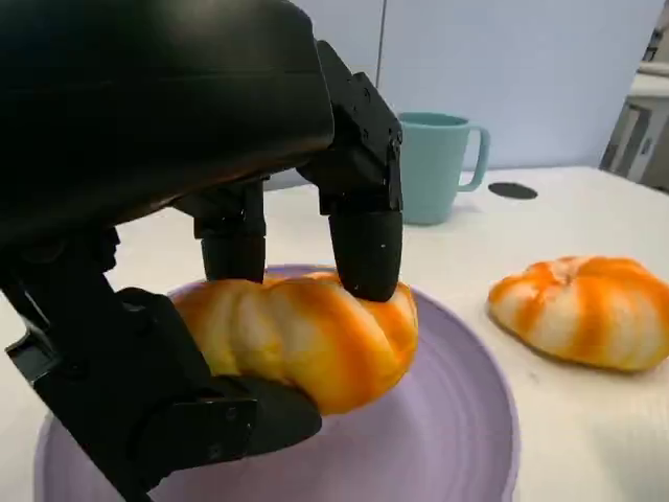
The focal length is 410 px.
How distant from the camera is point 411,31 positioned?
43.9 cm

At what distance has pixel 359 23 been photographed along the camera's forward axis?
42.2cm

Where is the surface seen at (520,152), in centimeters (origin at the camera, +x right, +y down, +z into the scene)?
(24.5, -13.8, 55.9)

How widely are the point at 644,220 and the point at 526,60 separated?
22.8 cm

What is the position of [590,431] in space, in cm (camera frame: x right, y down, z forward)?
(12.3, 8.8, 20.1)

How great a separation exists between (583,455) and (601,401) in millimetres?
42

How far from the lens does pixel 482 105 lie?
1.664 ft

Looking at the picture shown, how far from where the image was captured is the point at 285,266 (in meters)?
0.269

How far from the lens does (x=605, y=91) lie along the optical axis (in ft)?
1.768

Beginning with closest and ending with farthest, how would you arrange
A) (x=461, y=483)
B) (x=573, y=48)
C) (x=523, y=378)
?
1. (x=461, y=483)
2. (x=523, y=378)
3. (x=573, y=48)

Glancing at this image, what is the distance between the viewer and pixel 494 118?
0.522m

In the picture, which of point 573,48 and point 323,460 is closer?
point 323,460

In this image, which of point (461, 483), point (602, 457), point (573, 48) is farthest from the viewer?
point (573, 48)

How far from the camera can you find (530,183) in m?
0.519

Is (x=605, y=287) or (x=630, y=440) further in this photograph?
(x=605, y=287)

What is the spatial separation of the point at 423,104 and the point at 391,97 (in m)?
0.043

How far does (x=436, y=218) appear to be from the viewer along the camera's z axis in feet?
1.302

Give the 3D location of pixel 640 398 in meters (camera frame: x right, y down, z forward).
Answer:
(0.161, 0.079, 0.219)

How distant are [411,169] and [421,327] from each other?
0.175 meters

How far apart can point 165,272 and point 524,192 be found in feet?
1.323

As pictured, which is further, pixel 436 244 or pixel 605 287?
pixel 436 244

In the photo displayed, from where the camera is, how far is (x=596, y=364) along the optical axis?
0.763ft

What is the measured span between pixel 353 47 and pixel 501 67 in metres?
0.185
